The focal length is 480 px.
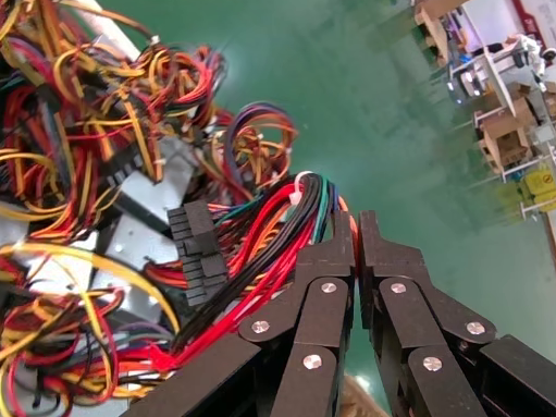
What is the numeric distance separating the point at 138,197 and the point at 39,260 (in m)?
0.117

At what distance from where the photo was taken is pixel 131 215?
468mm

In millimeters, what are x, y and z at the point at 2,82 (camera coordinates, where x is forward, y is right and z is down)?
(428, -229, -106)

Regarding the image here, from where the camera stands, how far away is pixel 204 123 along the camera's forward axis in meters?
0.508

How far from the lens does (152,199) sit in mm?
480

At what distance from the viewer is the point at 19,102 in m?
0.436

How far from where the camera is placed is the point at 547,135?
5.152 m

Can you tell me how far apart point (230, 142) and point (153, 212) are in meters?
0.101

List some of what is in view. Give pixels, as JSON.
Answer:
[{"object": "cable bundles", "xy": [64, 174]}]

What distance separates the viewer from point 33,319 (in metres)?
0.358

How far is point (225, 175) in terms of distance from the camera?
0.500 meters

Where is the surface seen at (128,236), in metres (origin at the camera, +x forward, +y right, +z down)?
(0.458, -0.137, 0.027)

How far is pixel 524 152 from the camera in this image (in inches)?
208.03
